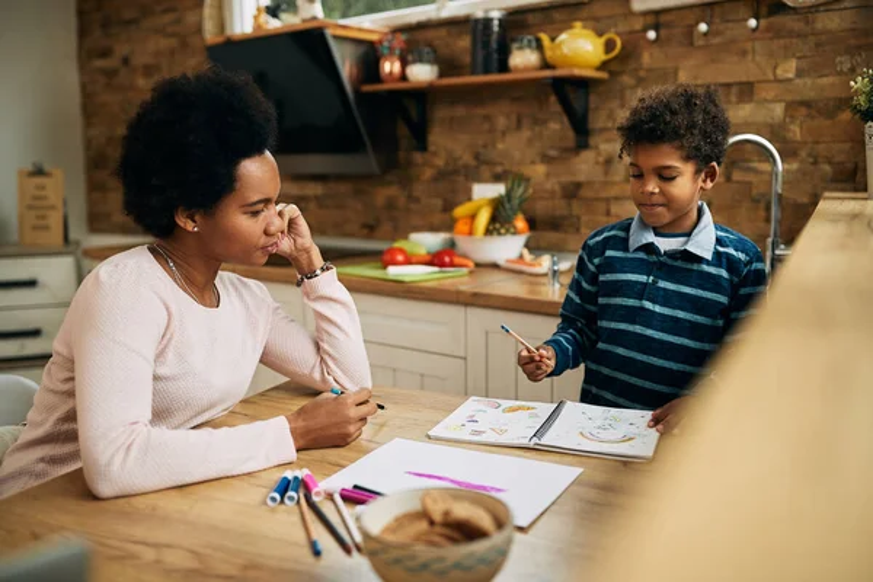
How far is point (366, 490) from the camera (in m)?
1.06
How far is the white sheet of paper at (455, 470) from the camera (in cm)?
110.9
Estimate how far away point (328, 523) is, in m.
0.95
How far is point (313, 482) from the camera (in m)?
1.06
